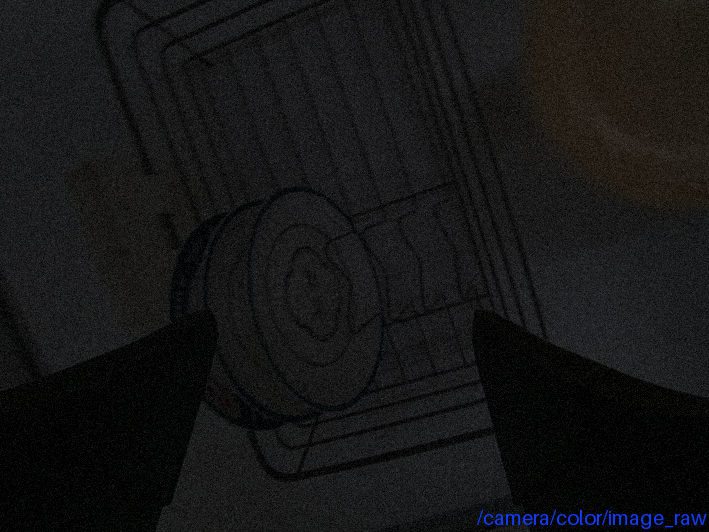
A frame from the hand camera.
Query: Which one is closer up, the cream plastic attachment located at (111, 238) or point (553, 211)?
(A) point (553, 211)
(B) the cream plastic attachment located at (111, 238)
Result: (B) the cream plastic attachment located at (111, 238)
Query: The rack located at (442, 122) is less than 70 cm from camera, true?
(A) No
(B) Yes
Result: (B) Yes
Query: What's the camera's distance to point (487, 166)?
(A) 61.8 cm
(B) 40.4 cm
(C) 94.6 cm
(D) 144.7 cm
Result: (B) 40.4 cm
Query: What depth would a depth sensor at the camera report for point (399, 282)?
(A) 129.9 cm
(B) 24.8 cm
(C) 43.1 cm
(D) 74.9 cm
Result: (C) 43.1 cm
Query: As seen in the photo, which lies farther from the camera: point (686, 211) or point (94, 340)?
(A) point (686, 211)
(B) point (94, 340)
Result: (B) point (94, 340)
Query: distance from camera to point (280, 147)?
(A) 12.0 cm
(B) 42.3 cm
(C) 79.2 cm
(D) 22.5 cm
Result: (B) 42.3 cm
